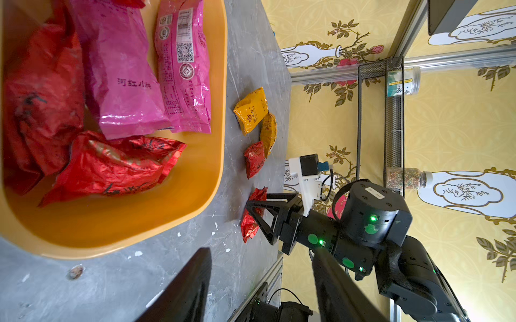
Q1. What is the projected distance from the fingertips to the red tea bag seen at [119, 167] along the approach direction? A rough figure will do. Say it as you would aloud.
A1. fifty-four millimetres

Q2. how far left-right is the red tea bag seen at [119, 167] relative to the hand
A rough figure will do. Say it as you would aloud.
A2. one hundred four millimetres left

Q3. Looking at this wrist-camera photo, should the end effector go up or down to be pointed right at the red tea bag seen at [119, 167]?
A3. up

